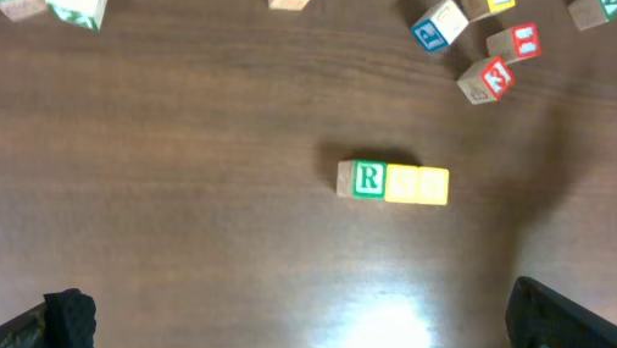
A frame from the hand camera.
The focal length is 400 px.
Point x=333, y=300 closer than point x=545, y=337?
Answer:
No
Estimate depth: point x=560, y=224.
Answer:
43.7 centimetres
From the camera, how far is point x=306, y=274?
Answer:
33.9 centimetres
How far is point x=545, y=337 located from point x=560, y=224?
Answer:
42.2 centimetres
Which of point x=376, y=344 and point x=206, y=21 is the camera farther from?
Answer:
Point x=376, y=344
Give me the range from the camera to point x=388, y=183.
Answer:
33.0 centimetres
